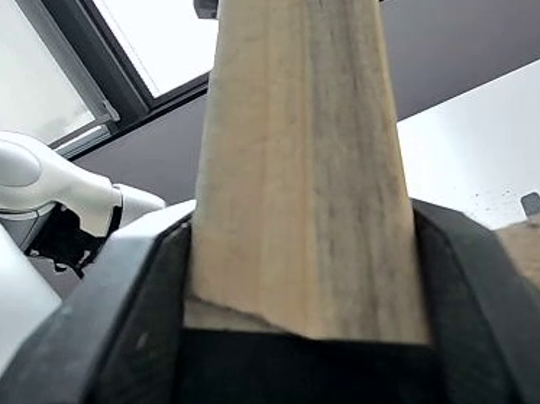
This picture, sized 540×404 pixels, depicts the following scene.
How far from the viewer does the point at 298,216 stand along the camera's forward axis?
8.6 cm

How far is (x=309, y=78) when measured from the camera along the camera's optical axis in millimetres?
96

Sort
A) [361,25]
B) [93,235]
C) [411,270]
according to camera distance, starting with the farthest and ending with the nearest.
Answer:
[93,235] > [361,25] > [411,270]

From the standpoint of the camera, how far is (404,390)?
0.07 meters

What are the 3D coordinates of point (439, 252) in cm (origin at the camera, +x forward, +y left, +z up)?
(7.6, -3.0, -0.9)

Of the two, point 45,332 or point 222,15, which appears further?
point 222,15

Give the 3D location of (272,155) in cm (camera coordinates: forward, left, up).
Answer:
(9.1, -0.1, 1.0)

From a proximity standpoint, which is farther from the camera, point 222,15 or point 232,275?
point 222,15

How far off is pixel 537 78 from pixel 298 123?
81.1 centimetres

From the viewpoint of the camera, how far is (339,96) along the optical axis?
9.5 cm

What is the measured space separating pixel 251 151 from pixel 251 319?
0.03 meters

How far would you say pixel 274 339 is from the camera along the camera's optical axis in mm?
79

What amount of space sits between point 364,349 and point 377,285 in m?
0.01

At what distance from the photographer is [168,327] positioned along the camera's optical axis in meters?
0.08

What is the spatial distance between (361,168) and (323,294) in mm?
27

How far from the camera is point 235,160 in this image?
0.09m

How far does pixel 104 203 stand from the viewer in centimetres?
35.7

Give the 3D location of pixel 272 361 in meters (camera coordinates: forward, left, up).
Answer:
(0.078, -0.001, -0.028)

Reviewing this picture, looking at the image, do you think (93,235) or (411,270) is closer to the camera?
(411,270)

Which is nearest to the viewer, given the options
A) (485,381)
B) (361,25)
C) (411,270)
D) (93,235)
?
(485,381)

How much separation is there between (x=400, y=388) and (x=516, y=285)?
0.03 metres

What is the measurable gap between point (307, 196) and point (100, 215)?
0.990ft

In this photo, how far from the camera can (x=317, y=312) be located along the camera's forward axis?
3.09 inches
